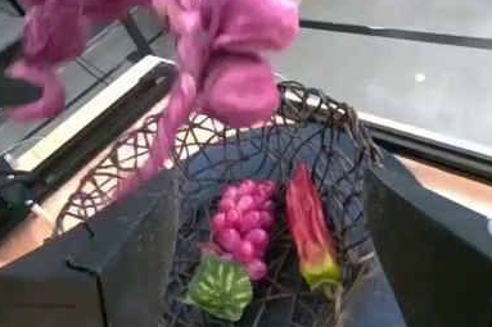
The straight-line distance between the gripper tips and the red pepper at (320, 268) is 255 mm.
